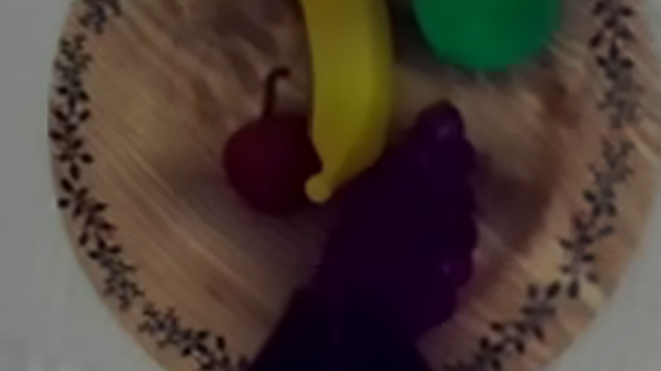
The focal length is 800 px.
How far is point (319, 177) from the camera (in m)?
0.32
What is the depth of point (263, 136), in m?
0.34
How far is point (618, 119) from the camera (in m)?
0.35
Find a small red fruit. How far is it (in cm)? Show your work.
Location: (267, 152)
Edges: (224, 165), (306, 131)
Size in pixels = √((306 - 224)² + (165 - 131)²) = 89 px
Real size ≈ 3.9 cm
Depth = focal length × real size / size in pixels = 800 × 3.9 / 89 = 35.1 cm
